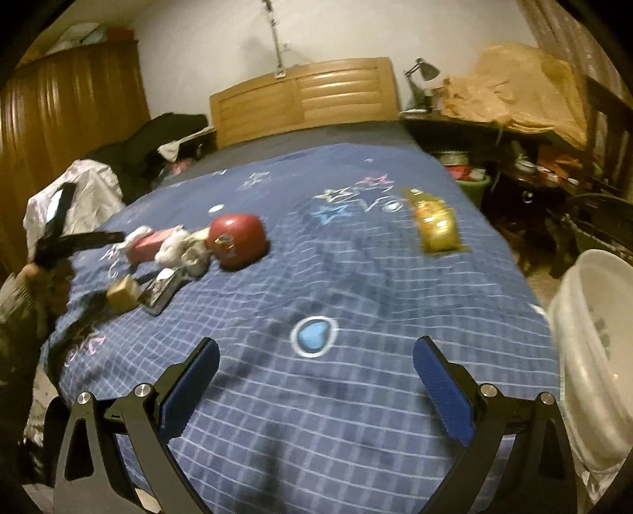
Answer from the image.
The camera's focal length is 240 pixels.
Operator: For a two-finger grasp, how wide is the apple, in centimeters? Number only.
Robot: 7.7
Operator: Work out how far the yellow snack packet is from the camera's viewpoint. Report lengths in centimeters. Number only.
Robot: 22.8
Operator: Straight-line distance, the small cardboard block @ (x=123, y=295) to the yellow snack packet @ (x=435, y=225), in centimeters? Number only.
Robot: 40.2
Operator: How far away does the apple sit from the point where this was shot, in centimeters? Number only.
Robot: 27.8
